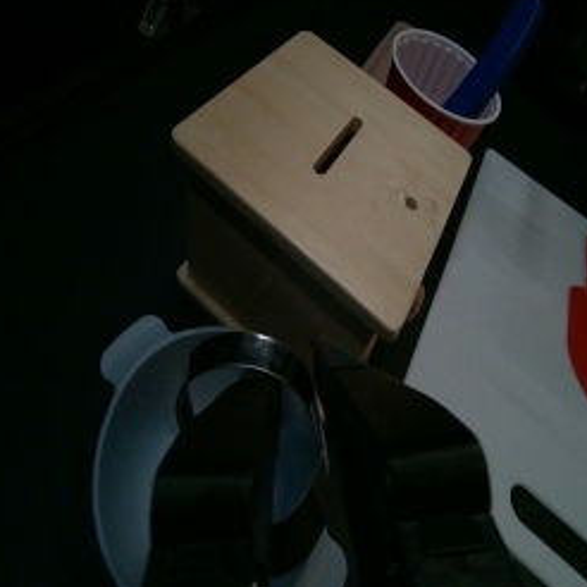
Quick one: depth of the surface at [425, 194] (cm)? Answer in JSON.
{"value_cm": 21.2}
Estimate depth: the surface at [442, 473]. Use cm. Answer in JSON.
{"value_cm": 7.1}
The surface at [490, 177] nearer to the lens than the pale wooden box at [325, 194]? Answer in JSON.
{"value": false}
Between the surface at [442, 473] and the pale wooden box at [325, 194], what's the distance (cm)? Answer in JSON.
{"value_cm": 14.0}
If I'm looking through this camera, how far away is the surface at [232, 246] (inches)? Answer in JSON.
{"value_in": 8.5}
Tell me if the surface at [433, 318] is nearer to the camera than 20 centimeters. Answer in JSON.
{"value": false}
